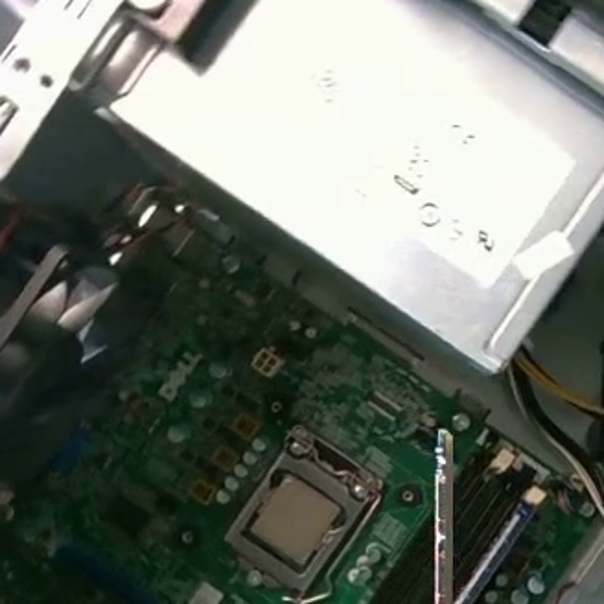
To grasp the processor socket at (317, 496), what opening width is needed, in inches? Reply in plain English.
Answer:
roughly 1.9 inches
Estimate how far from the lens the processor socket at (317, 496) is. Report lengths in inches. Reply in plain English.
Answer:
Approximately 13.4 inches.
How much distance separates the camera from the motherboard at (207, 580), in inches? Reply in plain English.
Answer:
Close to 13.6 inches.
